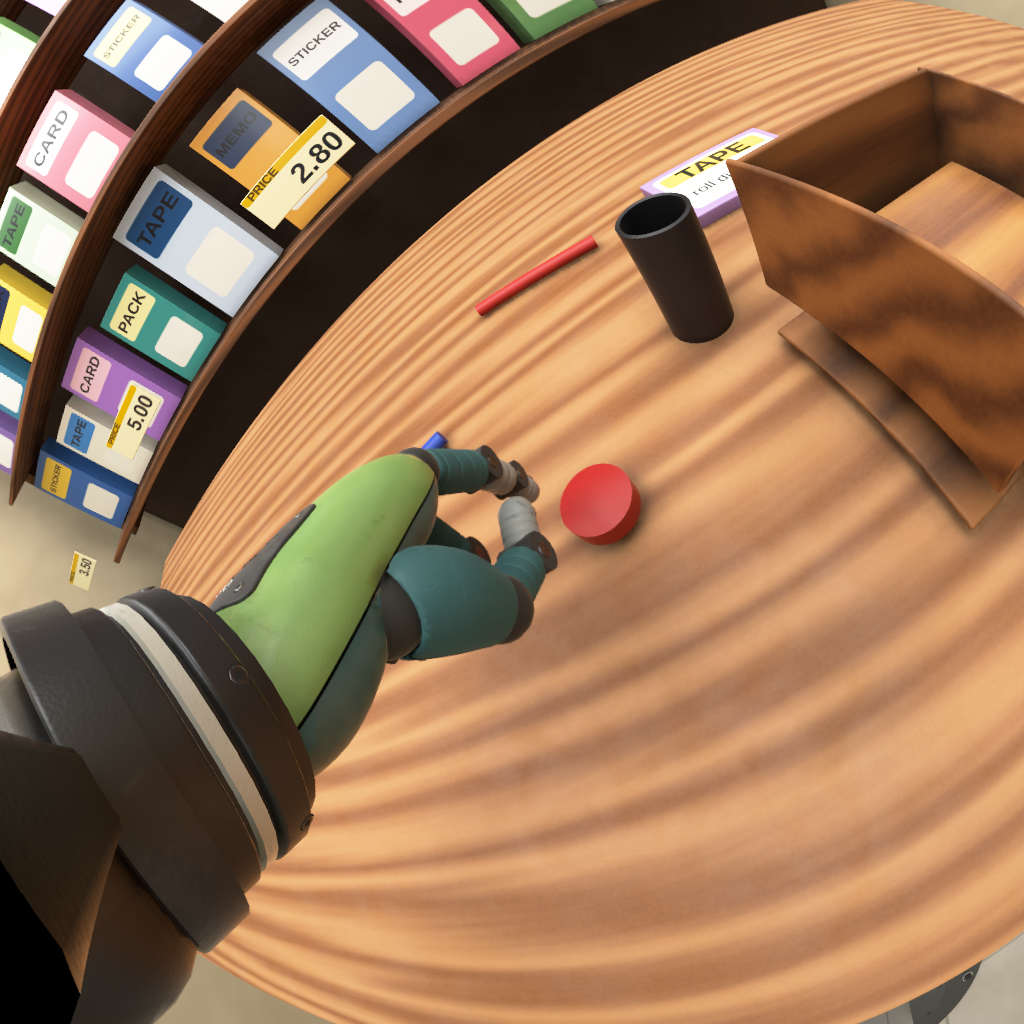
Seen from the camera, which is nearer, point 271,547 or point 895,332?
point 271,547

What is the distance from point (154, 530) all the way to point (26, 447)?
3.196 feet

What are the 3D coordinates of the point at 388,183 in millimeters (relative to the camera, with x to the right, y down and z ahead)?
(-415, -1104, 1171)

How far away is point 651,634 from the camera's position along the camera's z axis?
0.21 meters

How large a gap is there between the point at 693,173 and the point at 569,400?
27.8cm

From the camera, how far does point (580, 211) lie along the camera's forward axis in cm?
42.0

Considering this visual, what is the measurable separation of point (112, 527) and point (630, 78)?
9.666 feet

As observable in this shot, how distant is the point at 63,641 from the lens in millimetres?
36

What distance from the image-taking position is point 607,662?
0.22 m

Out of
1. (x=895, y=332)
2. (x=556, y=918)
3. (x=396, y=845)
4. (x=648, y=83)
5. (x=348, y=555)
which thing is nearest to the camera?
(x=348, y=555)

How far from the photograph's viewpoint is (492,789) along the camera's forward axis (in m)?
0.23

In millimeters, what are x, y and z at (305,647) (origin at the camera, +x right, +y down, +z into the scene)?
(-37, 24, 71)

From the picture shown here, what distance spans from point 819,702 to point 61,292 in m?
1.52

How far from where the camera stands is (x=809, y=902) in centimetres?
10.8

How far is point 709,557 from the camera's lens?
0.21 m

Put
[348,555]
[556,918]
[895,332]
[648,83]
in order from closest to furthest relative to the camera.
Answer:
[348,555] → [895,332] → [556,918] → [648,83]

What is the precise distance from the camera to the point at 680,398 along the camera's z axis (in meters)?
0.26

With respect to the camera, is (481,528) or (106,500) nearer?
(481,528)

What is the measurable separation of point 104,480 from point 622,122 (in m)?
1.86

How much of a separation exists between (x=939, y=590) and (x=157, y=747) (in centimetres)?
25.5

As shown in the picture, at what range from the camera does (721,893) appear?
0.13 metres

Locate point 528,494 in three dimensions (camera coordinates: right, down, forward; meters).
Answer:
(0.008, -0.008, 0.214)

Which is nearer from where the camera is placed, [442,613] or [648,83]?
[442,613]
